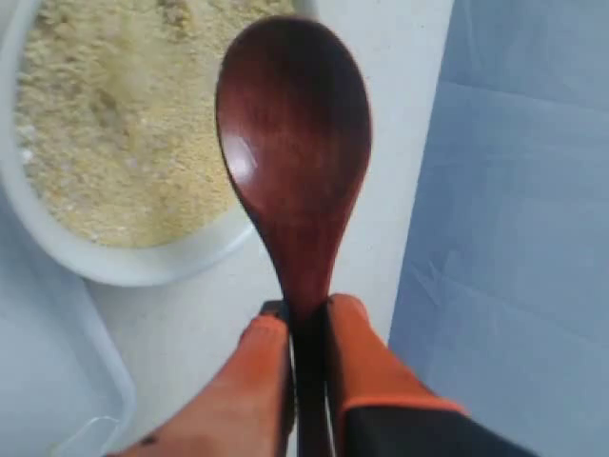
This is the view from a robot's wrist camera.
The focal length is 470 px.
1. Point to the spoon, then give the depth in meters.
x=295, y=144, 0.108 metres
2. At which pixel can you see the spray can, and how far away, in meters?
Not in view
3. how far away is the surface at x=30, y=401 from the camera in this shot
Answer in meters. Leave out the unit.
0.205
